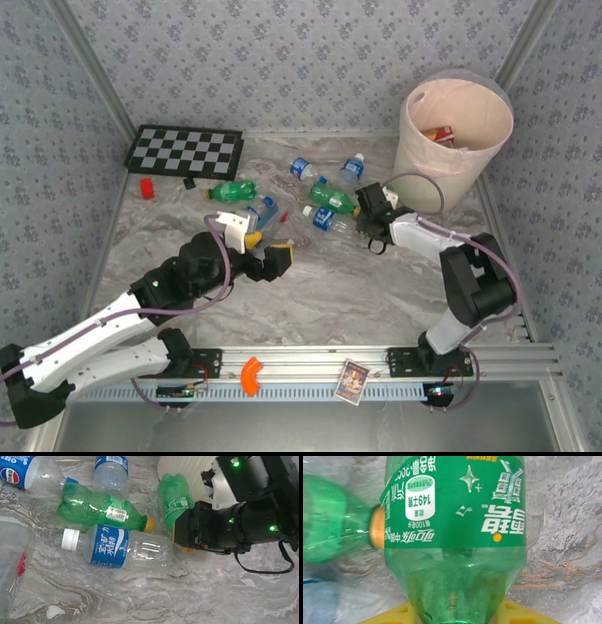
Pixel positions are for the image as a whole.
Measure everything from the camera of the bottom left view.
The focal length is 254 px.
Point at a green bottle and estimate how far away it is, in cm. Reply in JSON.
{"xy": [172, 504], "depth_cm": 45.4}
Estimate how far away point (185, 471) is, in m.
0.535
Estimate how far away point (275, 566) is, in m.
0.601
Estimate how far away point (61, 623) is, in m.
0.324
